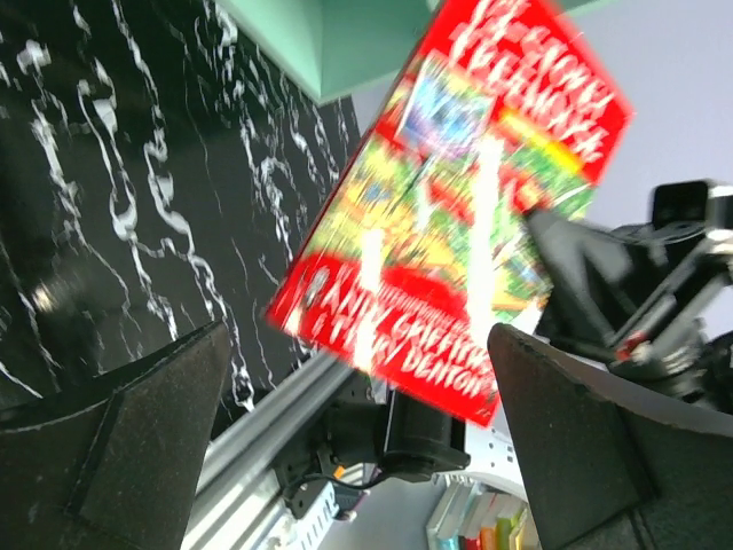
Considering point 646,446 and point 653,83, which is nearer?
point 646,446

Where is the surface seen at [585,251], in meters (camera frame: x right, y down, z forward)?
(0.117, -0.015, 0.238)

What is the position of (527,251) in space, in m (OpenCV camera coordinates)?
(0.082, -0.014, 0.229)

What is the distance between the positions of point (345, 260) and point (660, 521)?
14.1cm

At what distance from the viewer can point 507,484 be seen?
459 millimetres

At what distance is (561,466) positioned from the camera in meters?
0.099

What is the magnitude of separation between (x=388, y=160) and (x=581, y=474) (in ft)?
0.462

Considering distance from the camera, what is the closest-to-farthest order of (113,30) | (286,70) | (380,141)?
1. (380,141)
2. (113,30)
3. (286,70)

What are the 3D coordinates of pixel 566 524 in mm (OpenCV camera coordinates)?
(43, 54, 97)

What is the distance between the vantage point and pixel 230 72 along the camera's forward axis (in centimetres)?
42.4

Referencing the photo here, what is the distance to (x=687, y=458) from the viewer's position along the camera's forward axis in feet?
0.200

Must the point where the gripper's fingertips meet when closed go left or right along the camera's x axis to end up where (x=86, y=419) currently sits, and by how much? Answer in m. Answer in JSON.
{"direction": "left", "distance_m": 0.044}

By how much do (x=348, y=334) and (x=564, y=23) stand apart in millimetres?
183

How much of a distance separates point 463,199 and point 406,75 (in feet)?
0.199

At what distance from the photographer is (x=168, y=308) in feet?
1.082

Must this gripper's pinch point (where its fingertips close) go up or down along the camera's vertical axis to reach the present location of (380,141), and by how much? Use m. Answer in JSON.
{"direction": "up", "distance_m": 0.078}

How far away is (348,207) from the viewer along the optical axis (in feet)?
0.618

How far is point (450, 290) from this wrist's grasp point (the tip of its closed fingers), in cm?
7.6

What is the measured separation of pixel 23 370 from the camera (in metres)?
0.240

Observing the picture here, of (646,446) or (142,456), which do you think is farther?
(142,456)

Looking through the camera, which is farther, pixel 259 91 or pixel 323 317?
pixel 259 91

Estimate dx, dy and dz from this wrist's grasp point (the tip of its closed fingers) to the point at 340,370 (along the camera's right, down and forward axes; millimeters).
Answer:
(-31, 89, 380)

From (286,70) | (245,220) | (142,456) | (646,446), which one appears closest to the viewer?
(646,446)

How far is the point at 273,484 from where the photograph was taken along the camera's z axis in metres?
0.403

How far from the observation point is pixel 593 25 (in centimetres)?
54.7

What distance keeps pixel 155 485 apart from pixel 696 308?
10.66 inches

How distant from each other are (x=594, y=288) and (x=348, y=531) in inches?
16.41
